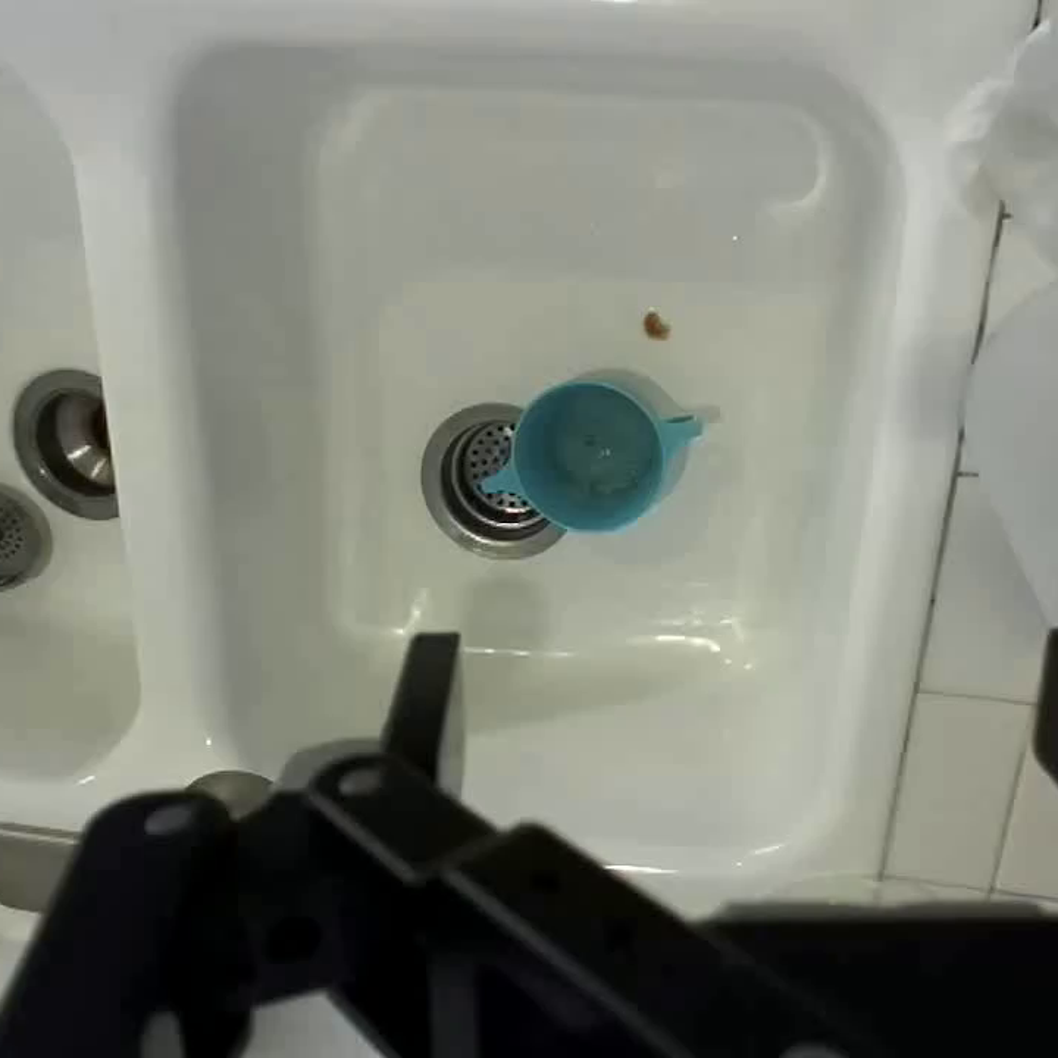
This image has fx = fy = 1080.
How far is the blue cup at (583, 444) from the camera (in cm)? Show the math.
Physical size ~ 10.6 cm
Edges: (521, 410), (669, 492)
Apparent size = sqrt((669 - 521)**2 + (492 - 410)**2) = 169 px
Depth = focal length * physical size / apparent size = 1080 * 10.6 / 169 = 67.7 cm
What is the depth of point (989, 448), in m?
0.409
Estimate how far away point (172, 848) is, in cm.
10.2
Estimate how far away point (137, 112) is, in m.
0.520
